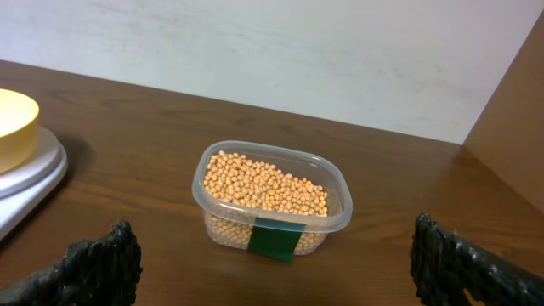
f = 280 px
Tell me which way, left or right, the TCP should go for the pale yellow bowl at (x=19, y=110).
left
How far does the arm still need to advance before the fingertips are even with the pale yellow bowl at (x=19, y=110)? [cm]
20.1
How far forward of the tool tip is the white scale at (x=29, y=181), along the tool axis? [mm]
155
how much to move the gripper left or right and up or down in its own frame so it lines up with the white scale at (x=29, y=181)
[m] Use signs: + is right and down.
-0.233, 0.065
